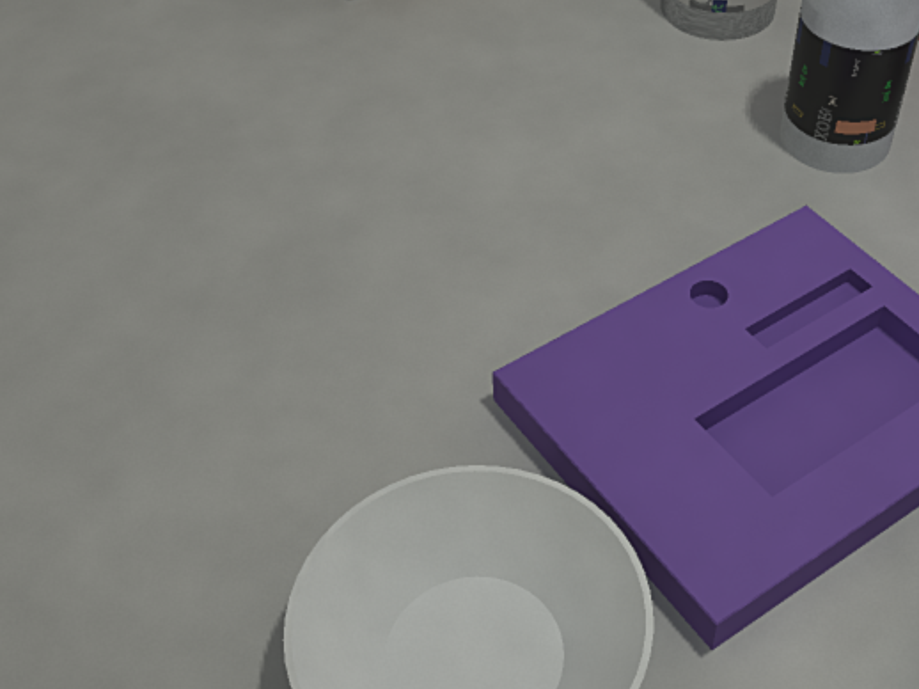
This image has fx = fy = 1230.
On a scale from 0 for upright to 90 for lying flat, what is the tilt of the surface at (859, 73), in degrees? Approximately 0 deg.
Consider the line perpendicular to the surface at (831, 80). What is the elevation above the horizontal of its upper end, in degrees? Approximately 0 deg.
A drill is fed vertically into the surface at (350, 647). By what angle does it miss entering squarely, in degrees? Approximately 45 deg.
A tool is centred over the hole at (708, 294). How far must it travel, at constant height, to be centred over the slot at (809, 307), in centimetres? Approximately 4 cm.
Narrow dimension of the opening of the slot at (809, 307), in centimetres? Approximately 1 cm.
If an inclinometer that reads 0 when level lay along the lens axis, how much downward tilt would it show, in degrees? Approximately 48 deg.
